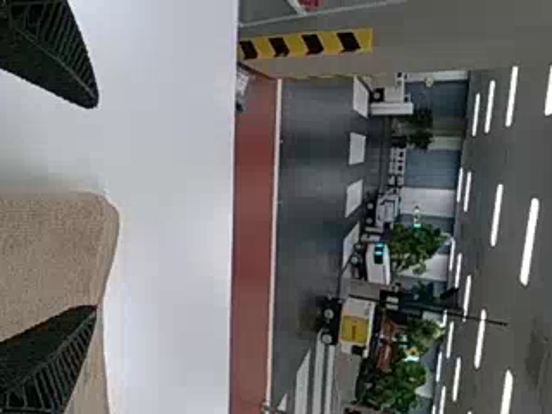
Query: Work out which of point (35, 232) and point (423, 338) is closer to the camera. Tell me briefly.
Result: Point (35, 232), I think.
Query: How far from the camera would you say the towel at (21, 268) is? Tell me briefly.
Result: It's about 24.9 cm away.
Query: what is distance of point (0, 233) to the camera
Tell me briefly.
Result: It's 23.2 cm away.
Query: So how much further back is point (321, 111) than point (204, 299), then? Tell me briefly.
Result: by 407.1 cm
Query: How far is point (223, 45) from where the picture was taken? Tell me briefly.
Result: I'd say 48.1 cm.
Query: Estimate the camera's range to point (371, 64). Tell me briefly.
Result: 231.6 cm, roughly.
